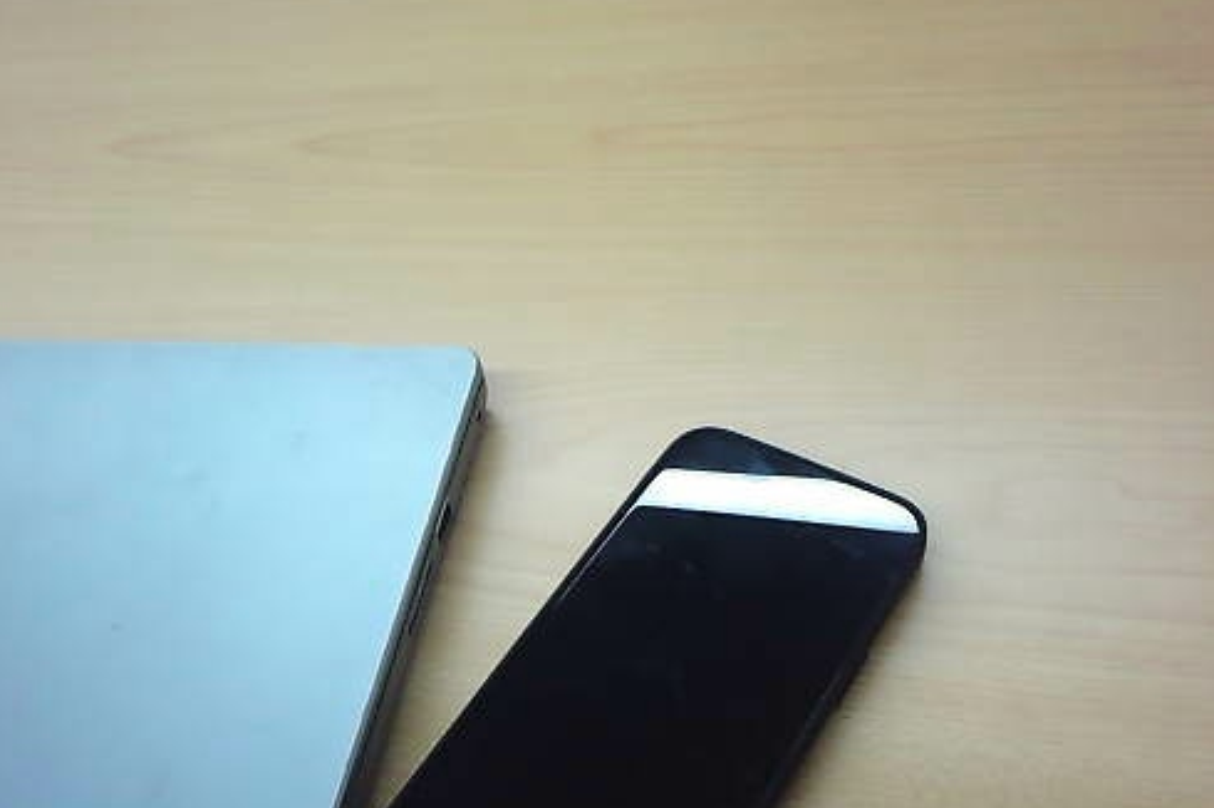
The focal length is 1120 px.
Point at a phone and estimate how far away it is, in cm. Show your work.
Position in the image: (613, 769)
Edges: (525, 632), (780, 790)
Size in the image = √((780 - 525)² + (790 - 632)²) = 300 px
True size ≈ 7.9 cm
Depth = focal length · true size / size in the image = 1120 · 7.9 / 300 = 29.5 cm
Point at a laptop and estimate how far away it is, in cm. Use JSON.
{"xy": [78, 598], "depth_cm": 33.2}
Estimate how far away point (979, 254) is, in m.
0.392
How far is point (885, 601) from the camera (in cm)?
29.5
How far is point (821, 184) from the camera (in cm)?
43.3
